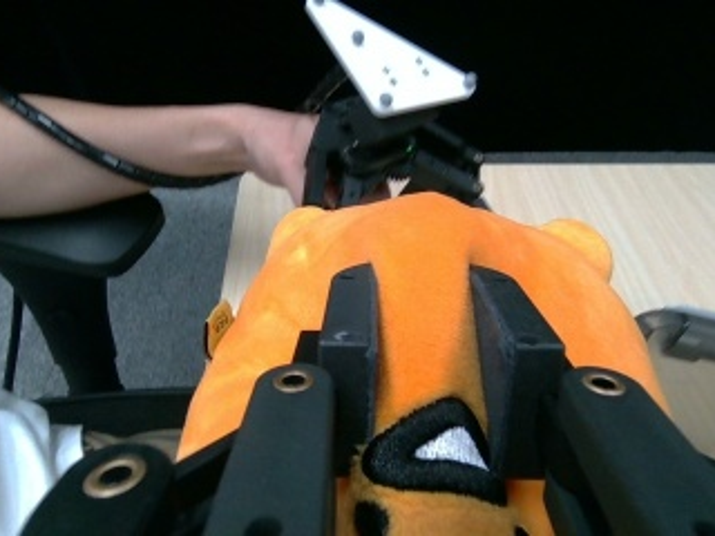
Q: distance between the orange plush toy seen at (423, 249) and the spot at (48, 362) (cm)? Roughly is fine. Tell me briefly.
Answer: 119 centimeters or so.
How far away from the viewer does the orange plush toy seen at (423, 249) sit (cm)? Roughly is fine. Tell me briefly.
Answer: Roughly 10 centimeters.
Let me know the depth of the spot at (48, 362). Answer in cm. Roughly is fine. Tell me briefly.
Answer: About 105 centimeters.
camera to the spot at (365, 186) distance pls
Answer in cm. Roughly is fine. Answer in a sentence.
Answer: The camera is 28 centimeters from the spot at (365, 186).
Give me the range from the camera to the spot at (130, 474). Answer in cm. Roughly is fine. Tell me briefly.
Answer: 6 centimeters from the camera.
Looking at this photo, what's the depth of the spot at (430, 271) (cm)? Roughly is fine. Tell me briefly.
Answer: 9 centimeters from the camera.
